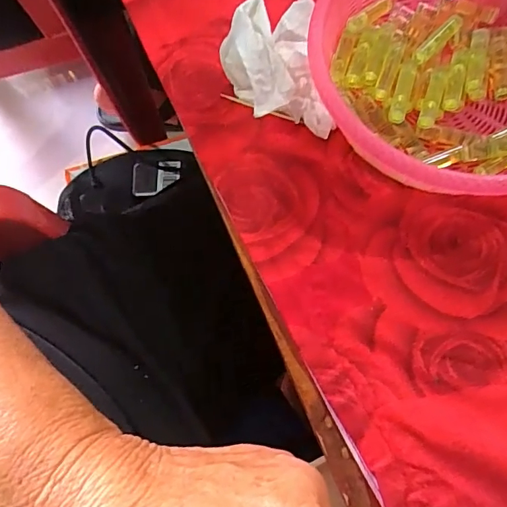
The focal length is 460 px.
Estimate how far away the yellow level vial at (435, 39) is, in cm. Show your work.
Edges: (416, 61), (461, 16)
Physical size ≈ 4.0 cm
Apparent size = √((461 − 416)² + (61 − 16)²) = 64 px
Distance from the camera = focal length × physical size ÷ apparent size = 460 × 4.0 ÷ 64 = 28.8 cm
